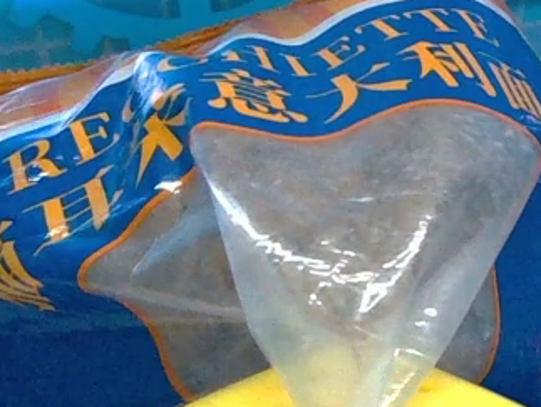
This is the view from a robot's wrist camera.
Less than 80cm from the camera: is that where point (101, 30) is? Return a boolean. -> True
